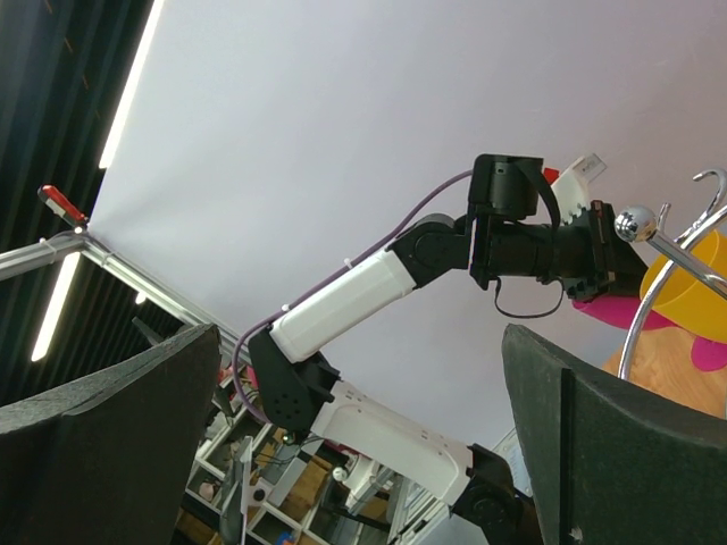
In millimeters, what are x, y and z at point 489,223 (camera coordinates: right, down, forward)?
(129, -51, 495)

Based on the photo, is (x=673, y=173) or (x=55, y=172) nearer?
(x=673, y=173)

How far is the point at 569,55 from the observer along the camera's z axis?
68.8 cm

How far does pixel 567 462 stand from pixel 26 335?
3.840 meters

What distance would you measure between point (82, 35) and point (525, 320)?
231.8 cm

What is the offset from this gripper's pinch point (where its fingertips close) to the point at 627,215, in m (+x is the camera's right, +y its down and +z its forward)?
(0.096, -0.039, 0.022)

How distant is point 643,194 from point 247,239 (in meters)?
0.675

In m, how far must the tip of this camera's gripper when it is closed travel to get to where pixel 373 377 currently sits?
0.821

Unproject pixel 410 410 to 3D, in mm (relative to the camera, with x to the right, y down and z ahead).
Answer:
(93, 269, 951)

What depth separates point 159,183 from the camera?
3.063 feet

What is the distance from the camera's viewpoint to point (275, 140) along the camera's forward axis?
0.845 metres

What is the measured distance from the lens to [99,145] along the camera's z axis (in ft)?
8.671

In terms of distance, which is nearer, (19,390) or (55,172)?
(55,172)

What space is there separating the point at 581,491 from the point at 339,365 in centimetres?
88.3

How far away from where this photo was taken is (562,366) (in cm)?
10.2

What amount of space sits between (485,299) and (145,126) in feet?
2.256

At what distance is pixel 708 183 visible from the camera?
2.273ft

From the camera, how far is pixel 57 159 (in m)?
2.446

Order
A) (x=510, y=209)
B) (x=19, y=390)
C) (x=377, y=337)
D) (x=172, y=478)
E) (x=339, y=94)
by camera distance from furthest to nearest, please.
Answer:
1. (x=19, y=390)
2. (x=377, y=337)
3. (x=339, y=94)
4. (x=510, y=209)
5. (x=172, y=478)

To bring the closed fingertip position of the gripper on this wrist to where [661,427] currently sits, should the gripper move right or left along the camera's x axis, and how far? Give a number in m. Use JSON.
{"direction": "right", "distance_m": 0.045}

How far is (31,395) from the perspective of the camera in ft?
12.063

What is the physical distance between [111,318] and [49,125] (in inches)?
86.94

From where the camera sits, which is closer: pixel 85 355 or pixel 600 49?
pixel 600 49

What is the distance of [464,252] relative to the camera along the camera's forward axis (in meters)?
0.499

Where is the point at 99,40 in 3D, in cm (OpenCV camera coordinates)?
(-121.4, -107.0, 226.4)

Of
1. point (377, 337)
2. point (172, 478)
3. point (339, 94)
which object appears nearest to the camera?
point (172, 478)

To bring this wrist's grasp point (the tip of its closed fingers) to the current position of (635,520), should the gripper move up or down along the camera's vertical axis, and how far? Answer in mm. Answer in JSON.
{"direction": "down", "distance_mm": 19}
